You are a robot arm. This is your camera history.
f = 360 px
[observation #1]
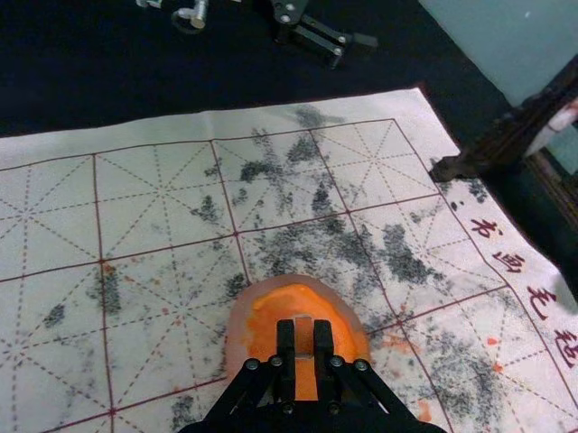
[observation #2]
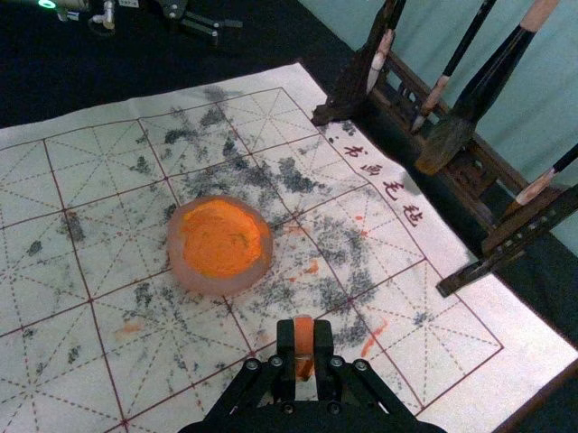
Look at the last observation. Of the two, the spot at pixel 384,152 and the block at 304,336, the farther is the spot at pixel 384,152.
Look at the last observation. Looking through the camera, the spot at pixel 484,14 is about 265 millimetres away.
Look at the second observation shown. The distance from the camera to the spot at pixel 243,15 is 587 millimetres.
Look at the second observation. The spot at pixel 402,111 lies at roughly 380 millimetres from the camera.
